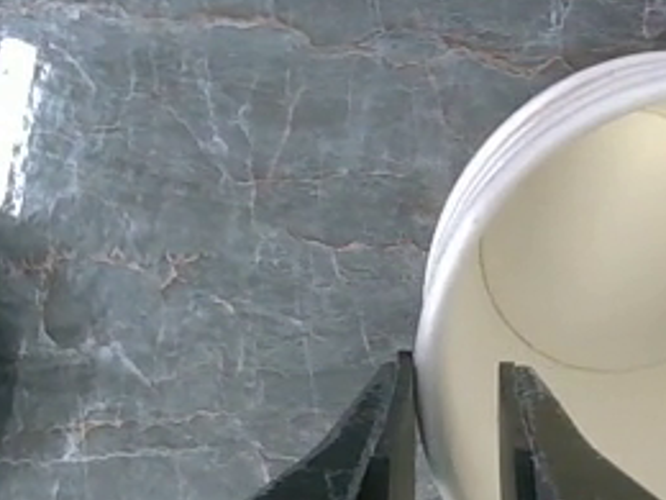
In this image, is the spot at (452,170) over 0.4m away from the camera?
no

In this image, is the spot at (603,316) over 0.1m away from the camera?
yes

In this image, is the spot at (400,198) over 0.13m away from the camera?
yes

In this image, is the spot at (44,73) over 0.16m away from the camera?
yes

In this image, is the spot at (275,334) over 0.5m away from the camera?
no

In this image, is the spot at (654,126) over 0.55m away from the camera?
no

